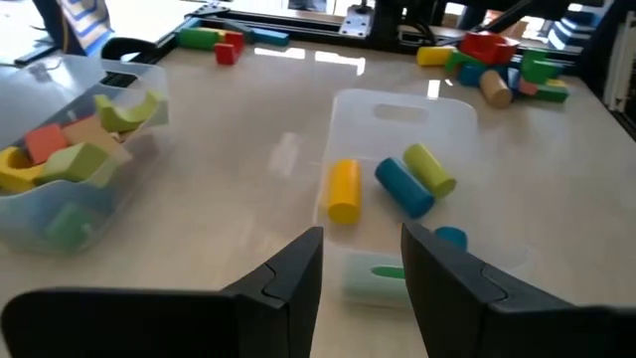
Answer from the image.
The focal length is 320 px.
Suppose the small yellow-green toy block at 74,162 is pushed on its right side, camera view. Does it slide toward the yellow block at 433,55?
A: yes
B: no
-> B
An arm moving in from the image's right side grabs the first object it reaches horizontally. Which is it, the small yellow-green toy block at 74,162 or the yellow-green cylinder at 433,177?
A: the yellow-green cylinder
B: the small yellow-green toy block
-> A
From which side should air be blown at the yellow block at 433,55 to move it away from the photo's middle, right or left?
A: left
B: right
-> A
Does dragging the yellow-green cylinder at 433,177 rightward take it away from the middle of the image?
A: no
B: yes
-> B
